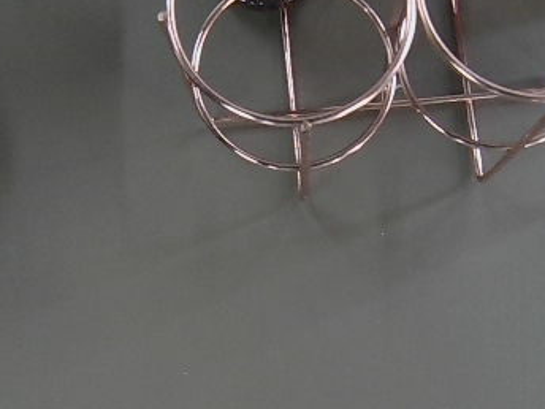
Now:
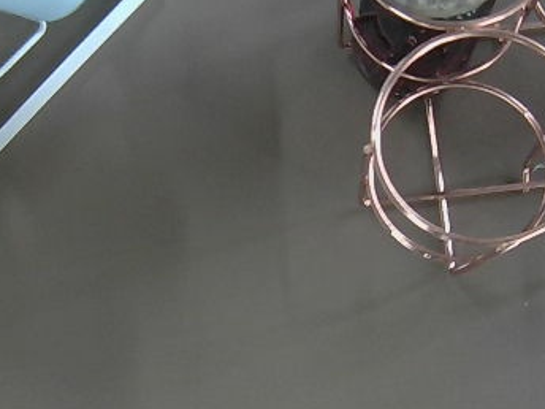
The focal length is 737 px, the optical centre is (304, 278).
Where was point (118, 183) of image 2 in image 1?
out of view
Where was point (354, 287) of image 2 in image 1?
[197, 213]
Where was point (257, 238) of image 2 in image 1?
[93, 159]
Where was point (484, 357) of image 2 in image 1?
[336, 289]
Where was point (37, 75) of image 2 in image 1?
out of view
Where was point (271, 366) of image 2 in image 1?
[104, 298]
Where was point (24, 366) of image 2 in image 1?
out of view
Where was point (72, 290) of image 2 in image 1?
out of view
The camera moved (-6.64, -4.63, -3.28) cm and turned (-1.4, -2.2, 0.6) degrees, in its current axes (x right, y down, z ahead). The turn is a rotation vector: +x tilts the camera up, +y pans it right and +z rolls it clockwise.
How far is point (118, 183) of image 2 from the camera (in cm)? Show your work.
In image 1: out of view, so can't triangulate
Depth by eye ≈ 41.1 cm
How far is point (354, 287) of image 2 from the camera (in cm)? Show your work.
In image 1: (197, 213)
Lens distortion: small
Without the rotation = (197, 213) rotated by (1.4, 2.2, -0.6) degrees = (225, 196)
Shift in x = 225 - 354 = -129 px
Pixels from centre = 225 - 304 = -79 px
Depth = (focal length * move right - pixels from centre * move ahead) / shift = (737 * (-6.64) - (-79) * (-3.28)) / (-129) = (-4893.68 - 259.12) / (-129) = -5152.8 / (-129) = 39.9 cm
